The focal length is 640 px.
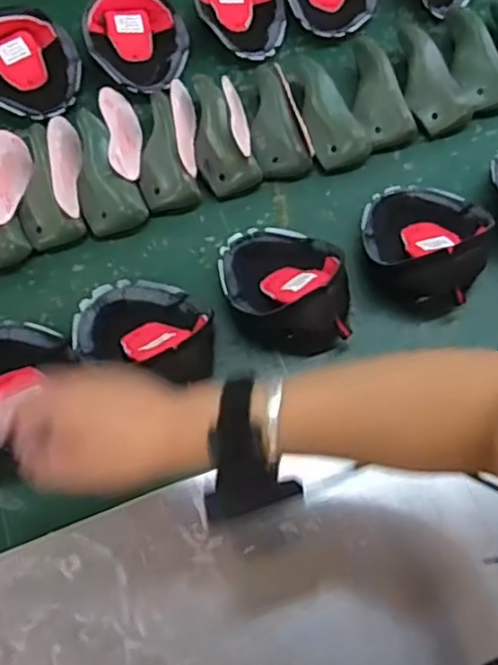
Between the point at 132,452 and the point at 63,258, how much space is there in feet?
1.194

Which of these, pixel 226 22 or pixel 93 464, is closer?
pixel 93 464

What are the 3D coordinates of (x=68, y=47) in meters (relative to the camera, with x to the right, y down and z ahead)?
(-0.239, -0.381, 0.845)

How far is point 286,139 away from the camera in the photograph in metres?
0.766

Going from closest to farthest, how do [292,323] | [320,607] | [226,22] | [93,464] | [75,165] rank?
[93,464], [320,607], [292,323], [75,165], [226,22]

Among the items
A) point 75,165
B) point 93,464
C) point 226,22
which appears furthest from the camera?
point 226,22

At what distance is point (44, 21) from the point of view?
32.64 inches

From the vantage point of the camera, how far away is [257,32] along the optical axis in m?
0.870

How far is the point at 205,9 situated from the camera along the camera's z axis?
84.7 cm

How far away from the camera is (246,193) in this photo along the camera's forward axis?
0.777 m

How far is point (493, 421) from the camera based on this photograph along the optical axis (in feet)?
1.216

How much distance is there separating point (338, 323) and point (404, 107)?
1.021 ft

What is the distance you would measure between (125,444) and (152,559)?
188 mm

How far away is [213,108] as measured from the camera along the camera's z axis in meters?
0.777

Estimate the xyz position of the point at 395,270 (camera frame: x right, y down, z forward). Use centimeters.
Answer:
(15.7, -6.7, 67.4)

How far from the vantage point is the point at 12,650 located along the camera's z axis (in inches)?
22.87

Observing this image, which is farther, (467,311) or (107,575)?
(467,311)

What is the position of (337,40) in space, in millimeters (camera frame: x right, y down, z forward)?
(124, -405, 856)

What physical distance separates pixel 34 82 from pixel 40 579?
1.984 feet

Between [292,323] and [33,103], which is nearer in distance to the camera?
[292,323]

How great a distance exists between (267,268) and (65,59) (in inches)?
16.63

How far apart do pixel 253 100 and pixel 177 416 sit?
526mm

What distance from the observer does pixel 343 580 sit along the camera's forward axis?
591 mm
